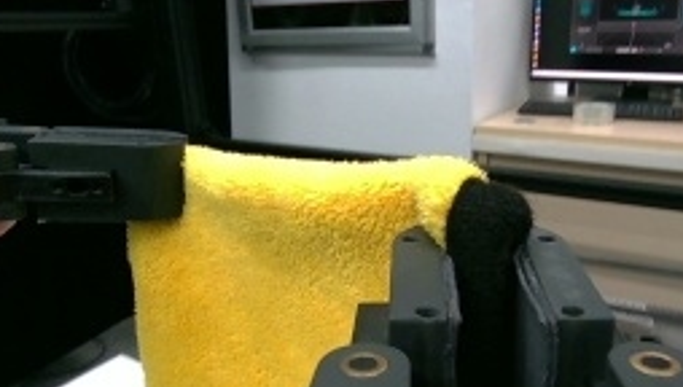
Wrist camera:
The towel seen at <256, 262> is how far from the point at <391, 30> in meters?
Looks like 1.45 metres.
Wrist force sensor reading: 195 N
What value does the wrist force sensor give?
195 N
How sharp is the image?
Somewhat soft and low-resolution
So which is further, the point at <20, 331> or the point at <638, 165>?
The point at <20, 331> is farther.
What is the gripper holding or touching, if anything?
A yellow and black fuzzy cloth
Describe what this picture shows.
A yellow, fuzzy cloth with a black part hangs between two dark grippers, with a desk, a keyboard and a lit monitor in the background.
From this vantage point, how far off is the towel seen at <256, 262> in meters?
About 0.16 metres from the camera.
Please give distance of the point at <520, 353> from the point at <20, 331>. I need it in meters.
~1.89 metres
